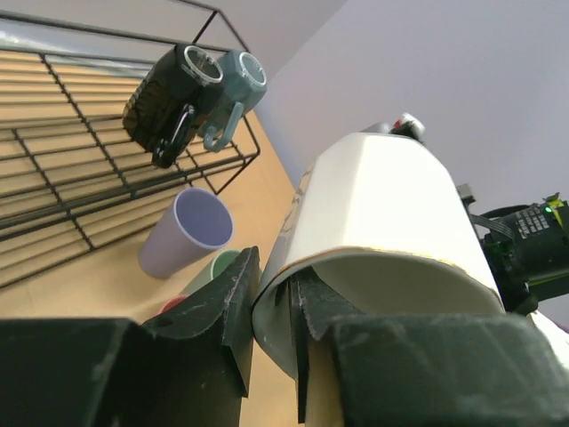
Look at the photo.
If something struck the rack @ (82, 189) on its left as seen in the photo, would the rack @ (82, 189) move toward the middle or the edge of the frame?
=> The middle
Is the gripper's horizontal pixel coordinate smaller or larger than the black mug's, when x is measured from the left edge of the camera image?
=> Larger
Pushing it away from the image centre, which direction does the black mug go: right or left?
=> Left
